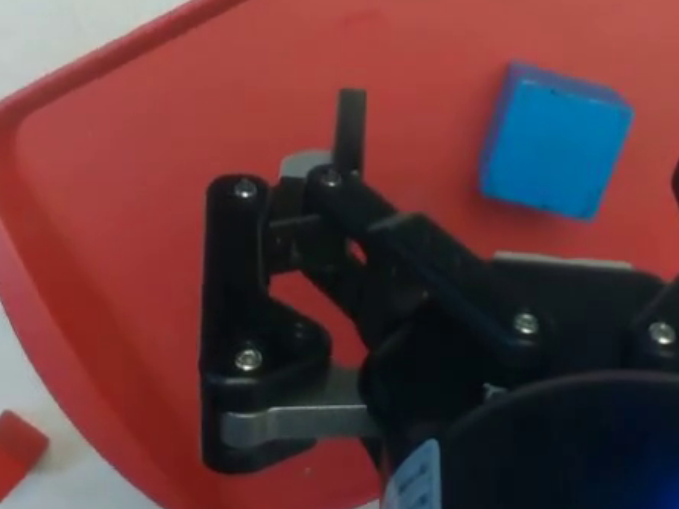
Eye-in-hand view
Question: Depth reading at the large blue block?
Answer: 369 mm

Question: Find the real distance, not the image one, between the surface at (268, 178) and the red tray seen at (285, 68).
Answer: 52 mm

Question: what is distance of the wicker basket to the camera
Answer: No wicker basket in view, so I can't say.

